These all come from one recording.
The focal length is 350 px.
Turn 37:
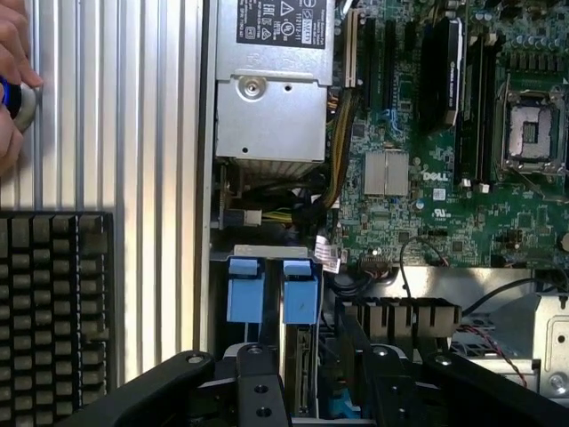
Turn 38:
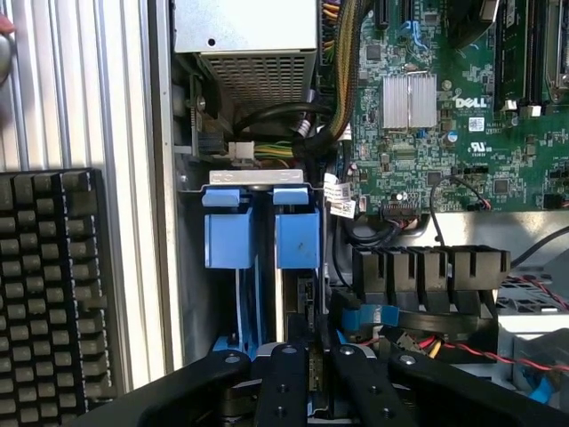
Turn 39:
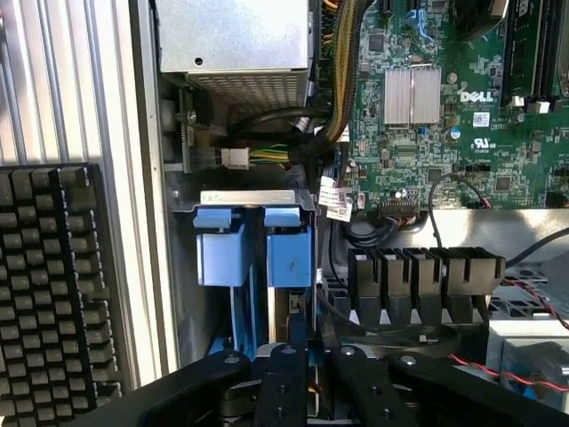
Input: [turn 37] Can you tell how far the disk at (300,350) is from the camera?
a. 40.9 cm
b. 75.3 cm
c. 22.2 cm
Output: c
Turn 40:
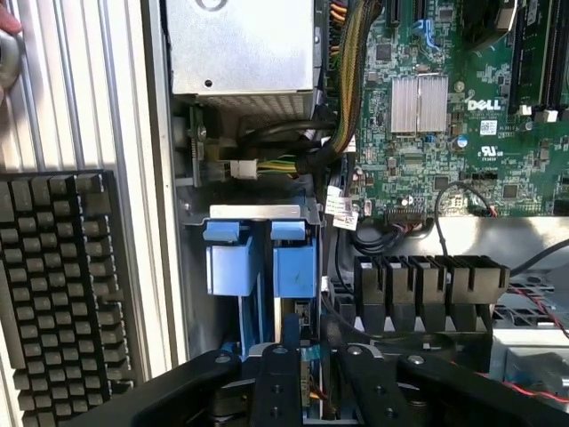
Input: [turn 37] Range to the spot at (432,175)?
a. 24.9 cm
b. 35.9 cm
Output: b
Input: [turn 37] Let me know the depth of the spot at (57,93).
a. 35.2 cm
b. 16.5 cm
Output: a
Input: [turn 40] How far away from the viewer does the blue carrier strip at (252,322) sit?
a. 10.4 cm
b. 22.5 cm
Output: b
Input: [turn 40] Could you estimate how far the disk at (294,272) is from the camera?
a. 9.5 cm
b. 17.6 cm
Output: b
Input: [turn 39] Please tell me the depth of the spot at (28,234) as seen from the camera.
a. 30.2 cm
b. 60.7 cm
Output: a
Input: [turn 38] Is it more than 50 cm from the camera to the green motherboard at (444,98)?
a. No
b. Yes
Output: a
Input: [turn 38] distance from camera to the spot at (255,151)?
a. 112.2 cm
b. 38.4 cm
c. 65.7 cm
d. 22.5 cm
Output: d
